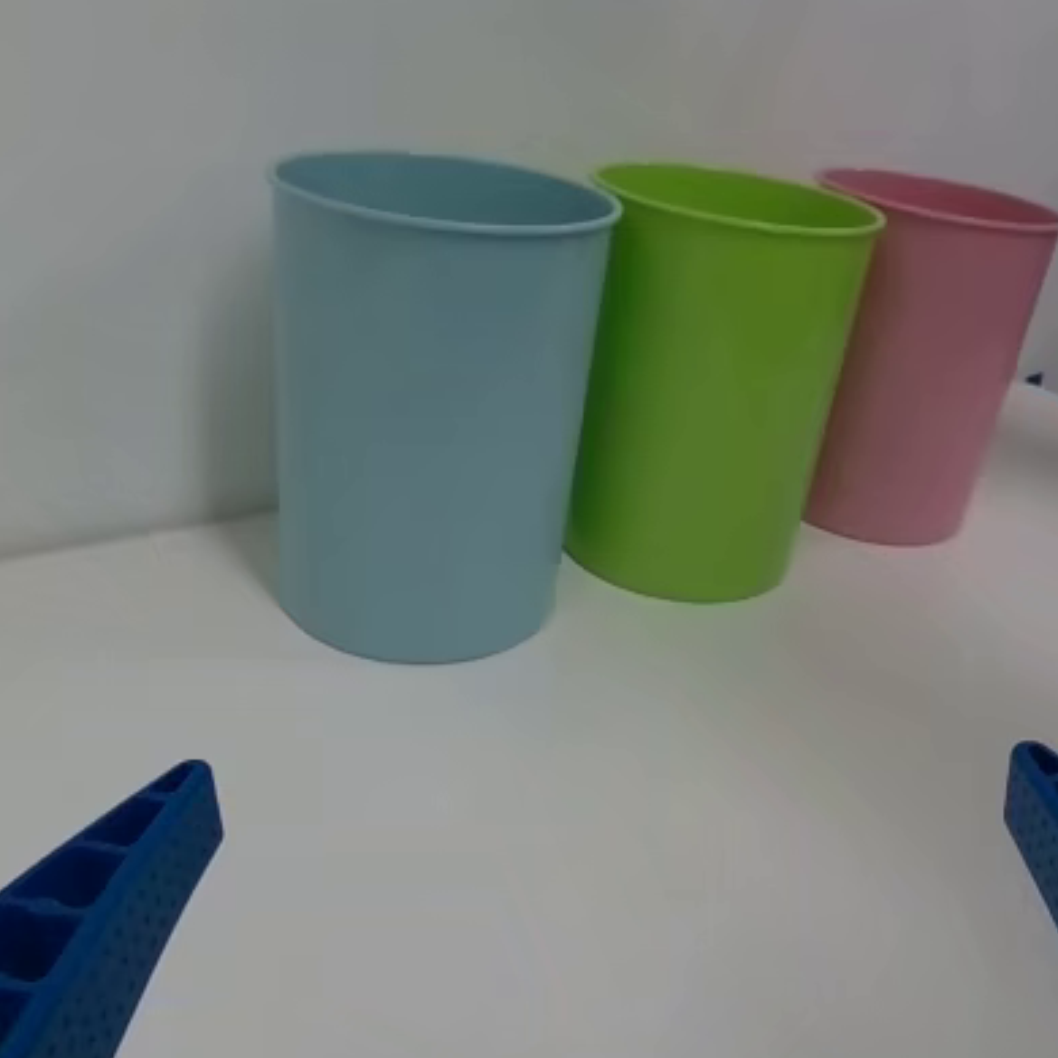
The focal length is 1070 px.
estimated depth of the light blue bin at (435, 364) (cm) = 44.3
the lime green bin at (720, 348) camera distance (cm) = 52.6
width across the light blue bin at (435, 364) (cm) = 13.8
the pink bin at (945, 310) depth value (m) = 0.616
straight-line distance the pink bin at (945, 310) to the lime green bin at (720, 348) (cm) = 16.9
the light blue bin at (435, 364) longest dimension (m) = 0.261
